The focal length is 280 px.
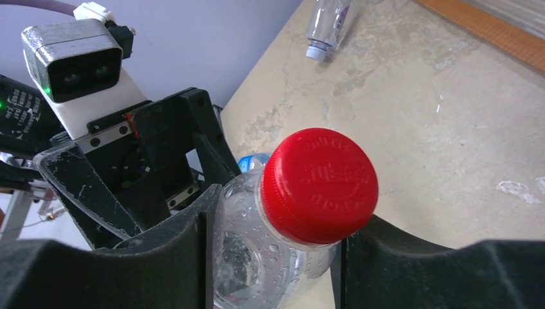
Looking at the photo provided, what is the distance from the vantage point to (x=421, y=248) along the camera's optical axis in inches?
2.50

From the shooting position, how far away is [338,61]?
18.45 inches

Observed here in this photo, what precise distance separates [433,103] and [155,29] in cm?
55.9

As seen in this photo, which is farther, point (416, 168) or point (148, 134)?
point (416, 168)

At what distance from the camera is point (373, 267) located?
0.07m

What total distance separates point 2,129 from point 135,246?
20.9 centimetres

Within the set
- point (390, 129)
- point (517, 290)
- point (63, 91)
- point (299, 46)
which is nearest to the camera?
point (517, 290)

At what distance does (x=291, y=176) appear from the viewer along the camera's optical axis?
0.258 ft

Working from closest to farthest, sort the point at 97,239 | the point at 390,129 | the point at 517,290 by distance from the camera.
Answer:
the point at 517,290
the point at 97,239
the point at 390,129

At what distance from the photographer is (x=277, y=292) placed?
0.363 feet

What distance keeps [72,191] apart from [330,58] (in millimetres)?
435

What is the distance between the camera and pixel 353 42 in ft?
1.49

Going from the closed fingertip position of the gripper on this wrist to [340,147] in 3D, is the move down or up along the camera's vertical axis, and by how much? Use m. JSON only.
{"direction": "up", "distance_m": 0.019}

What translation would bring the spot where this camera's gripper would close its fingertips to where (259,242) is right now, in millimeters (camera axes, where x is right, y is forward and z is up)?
(-6, -43, -17)

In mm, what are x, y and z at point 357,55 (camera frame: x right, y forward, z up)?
(126, 440, 163)

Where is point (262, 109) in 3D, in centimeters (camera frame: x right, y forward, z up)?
(-3.3, 60.6, 10.5)

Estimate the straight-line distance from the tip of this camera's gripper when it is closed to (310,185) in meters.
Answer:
0.07

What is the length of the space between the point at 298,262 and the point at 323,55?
1.413 ft

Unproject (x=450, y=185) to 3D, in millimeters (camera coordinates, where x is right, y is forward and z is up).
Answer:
(182, 290, -29)

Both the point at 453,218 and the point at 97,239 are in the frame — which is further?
the point at 453,218

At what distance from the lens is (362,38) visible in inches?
17.31

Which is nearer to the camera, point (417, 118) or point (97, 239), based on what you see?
point (97, 239)

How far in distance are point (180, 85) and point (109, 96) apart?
0.54 m

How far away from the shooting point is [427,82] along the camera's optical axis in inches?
13.35

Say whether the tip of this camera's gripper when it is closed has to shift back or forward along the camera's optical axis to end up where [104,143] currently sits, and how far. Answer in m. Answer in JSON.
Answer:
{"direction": "forward", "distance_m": 0.040}

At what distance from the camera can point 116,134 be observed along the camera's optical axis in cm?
19.4
